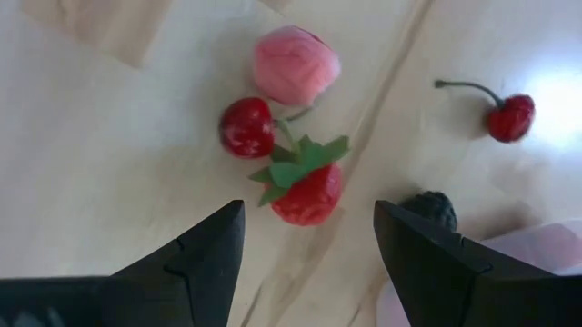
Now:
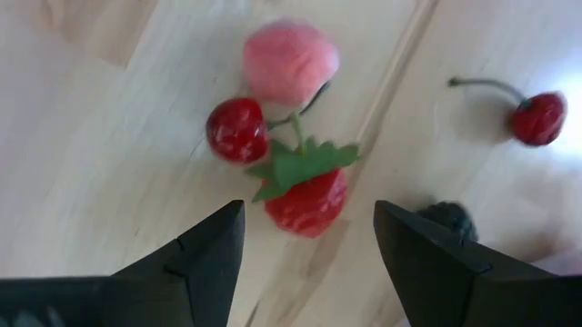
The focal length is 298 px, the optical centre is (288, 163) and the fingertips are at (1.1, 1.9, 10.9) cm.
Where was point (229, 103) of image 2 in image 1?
[240, 103]
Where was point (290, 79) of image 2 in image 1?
[297, 83]
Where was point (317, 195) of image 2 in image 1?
[319, 187]
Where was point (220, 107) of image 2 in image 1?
[231, 107]
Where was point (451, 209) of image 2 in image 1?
[435, 198]
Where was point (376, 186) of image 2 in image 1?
[369, 178]
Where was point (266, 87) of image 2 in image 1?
[275, 89]
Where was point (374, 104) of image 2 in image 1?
[369, 104]
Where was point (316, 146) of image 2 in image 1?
[318, 142]
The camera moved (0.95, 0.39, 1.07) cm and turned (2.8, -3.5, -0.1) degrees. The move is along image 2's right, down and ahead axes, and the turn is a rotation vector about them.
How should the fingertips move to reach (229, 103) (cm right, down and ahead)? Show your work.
Match in image 1: (240, 103)
Lens distortion: small
Corrected for the turn = (240, 103) rotated by (-2.8, 3.5, 0.1) degrees = (259, 118)
Parallax in x = 259 - 229 = 30 px
Pixels from centre = 259 - 288 = -29 px
Depth = (focal length × move right - pixels from centre × move ahead) / parallax = (298 × 0.95 - (-29) × 1.07) / 30 = (283.1 - (-31.03)) / 30 = 314.13 / 30 = 10.5 cm
Right of the camera = (x - centre x) × depth / focal length = (229 - 288) × 10.5 / 298 = -2.1 cm
Down from the camera = (y - centre y) × depth / focal length = (103 - 163) × 10.5 / 298 = -2.1 cm
Offset = (right, down, depth) - fingertips = (-2.1, -2.1, 10.5) - (1.1, 1.9, 10.9) = (-3.2, -4.0, -0.4) cm
Between the fingers? no
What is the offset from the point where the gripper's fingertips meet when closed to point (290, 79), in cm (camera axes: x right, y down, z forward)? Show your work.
Match in image 1: (297, 83)
Lens distortion: small
Corrected for the turn = (297, 83) rotated by (-2.8, 3.5, 0.1) degrees = (315, 98)
Parallax in x = 315 - 290 = 25 px
Pixels from centre = 315 - 288 = 27 px
Depth = (focal length × move right - pixels from centre × move ahead) / parallax = (298 × 0.95 - 27 × 1.07) / 25 = (283.1 - 28.89) / 25 = 254.21 / 25 = 10.2 cm
Right of the camera = (x - centre x) × depth / focal length = (290 - 288) × 10.2 / 298 = 0.1 cm
Down from the camera = (y - centre y) × depth / focal length = (79 - 163) × 10.2 / 298 = -2.9 cm
Offset = (right, down, depth) - fingertips = (0.1, -2.9, 10.2) - (1.1, 1.9, 10.9) = (-1.0, -4.8, -0.7) cm
Between the fingers? no
